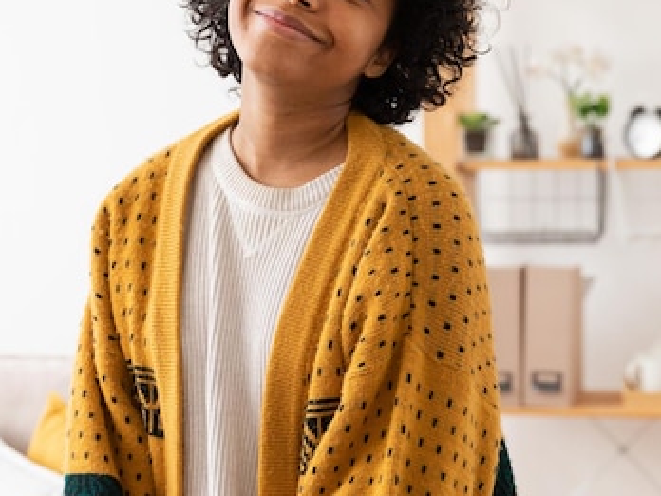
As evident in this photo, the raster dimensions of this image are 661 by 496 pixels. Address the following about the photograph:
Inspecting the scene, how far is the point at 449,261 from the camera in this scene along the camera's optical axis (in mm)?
1489

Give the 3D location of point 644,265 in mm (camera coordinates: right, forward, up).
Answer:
(655, 3354, -36)

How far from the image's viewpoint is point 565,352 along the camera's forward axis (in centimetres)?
308

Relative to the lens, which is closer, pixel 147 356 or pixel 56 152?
pixel 147 356

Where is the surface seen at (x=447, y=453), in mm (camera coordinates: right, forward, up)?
(105, 1453, -183)

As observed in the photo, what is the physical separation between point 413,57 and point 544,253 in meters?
1.87

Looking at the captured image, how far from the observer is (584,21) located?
3348mm

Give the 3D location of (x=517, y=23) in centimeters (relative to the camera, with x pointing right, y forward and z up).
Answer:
(39, 337, 47)

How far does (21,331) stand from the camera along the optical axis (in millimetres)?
3649

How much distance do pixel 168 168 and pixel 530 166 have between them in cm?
164

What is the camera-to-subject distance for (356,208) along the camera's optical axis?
1501mm

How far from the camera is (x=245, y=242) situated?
1.53 meters

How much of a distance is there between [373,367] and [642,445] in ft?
6.77

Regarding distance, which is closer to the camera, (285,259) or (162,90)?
(285,259)

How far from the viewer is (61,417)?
8.65 ft

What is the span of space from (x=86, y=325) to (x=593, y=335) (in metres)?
1.93

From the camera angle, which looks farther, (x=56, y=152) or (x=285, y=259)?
(x=56, y=152)

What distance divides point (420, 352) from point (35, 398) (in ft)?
4.70

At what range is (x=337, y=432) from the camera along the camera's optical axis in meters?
1.43

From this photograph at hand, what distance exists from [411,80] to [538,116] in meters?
1.83

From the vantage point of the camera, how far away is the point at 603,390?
3369 millimetres
